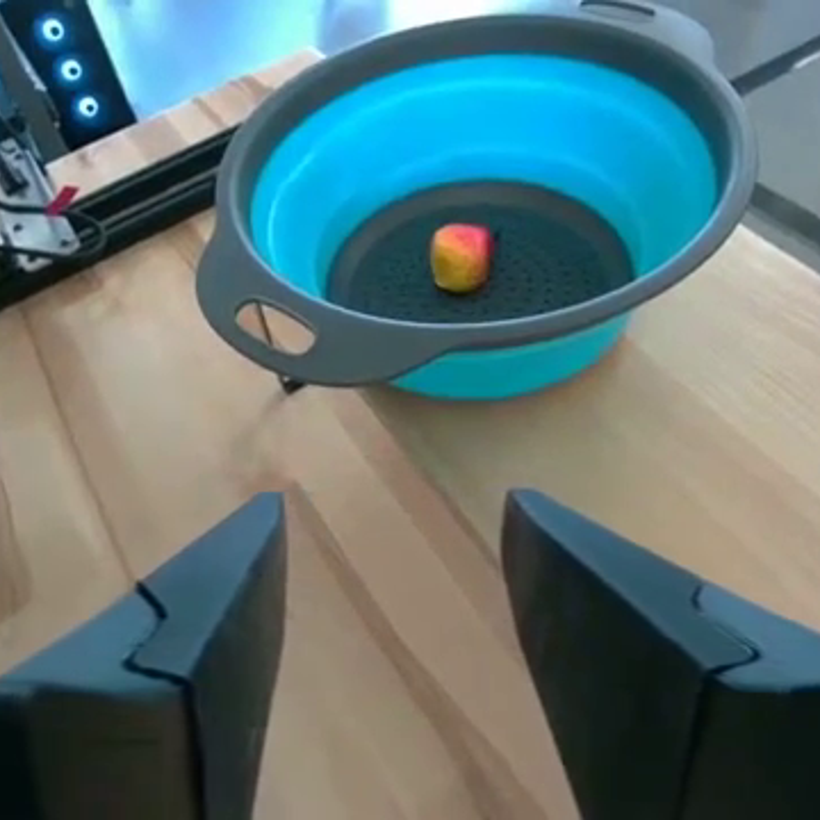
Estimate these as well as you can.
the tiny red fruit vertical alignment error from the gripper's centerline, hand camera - 0.4 cm up
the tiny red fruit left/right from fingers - 4.1 cm to the right
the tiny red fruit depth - 32.5 cm
